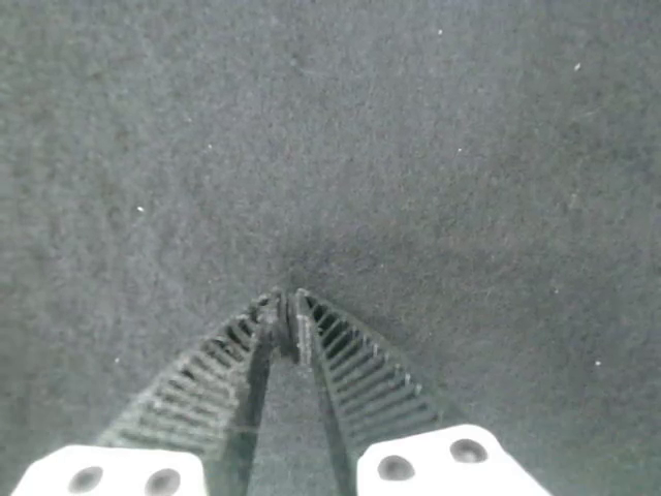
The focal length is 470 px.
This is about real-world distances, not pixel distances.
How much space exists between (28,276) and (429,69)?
0.398ft

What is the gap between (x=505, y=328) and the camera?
133 millimetres

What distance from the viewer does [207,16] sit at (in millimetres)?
118

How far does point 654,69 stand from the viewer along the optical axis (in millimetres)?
122

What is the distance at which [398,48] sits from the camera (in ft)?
0.394

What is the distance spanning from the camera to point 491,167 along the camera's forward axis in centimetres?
12.6

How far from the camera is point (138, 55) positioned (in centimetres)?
11.9

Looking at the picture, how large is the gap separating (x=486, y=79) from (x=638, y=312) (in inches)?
3.12

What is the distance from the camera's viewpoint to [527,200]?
12.8cm

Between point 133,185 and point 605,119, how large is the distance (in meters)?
0.126

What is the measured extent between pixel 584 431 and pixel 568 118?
9.1 centimetres

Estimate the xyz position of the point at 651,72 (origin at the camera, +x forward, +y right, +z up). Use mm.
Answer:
(122, 85, 44)

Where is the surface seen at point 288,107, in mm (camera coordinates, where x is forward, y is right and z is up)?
(122, -9, 35)

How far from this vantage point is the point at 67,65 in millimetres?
120

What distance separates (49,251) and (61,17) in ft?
0.199

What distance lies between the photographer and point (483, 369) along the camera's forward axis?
0.443 feet

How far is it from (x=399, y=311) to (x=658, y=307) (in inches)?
2.92

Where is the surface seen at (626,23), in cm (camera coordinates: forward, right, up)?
(12.0, 7.7, 5.6)
